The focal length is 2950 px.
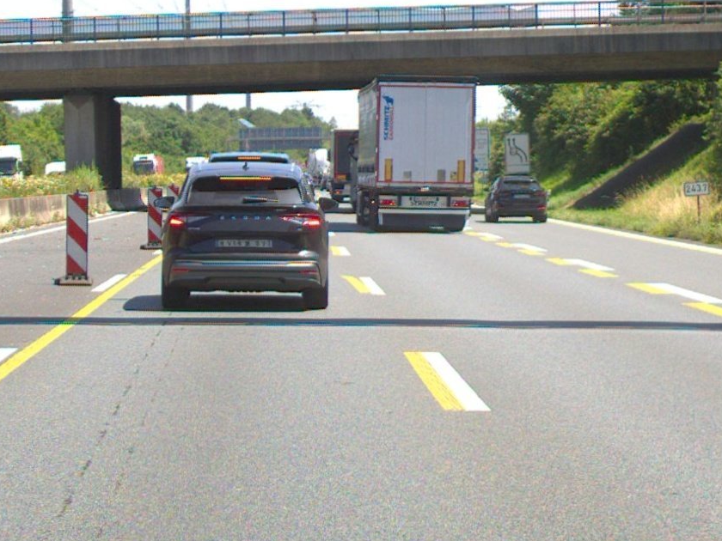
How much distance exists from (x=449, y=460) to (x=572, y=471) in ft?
2.50

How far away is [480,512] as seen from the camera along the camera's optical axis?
13156 millimetres

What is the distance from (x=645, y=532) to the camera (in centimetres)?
1251

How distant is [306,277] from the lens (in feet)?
102

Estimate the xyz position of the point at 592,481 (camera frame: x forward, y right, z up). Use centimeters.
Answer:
(1454, 114, -103)

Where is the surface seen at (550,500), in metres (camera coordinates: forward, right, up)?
(13.67, 0.88, -1.06)

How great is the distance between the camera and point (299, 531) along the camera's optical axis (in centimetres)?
1248

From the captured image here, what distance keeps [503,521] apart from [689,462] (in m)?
2.92

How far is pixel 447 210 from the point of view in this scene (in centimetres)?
7551

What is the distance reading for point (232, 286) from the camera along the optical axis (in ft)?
102

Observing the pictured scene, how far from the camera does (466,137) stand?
75.3 m

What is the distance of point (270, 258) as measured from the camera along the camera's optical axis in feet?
101

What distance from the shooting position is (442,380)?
69.4ft

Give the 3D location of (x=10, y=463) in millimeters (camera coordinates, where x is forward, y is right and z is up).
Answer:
(15239, -1814, -991)

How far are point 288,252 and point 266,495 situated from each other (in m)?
17.2

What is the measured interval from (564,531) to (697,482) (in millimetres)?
2132

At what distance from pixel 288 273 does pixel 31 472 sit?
53.3 feet
